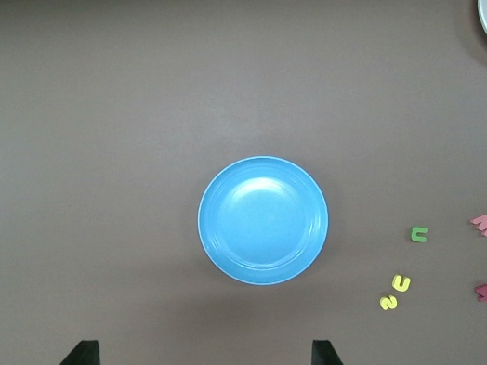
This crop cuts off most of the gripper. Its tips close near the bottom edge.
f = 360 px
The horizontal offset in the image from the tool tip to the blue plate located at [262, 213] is 6 cm right.
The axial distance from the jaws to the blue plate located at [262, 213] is 40 cm.
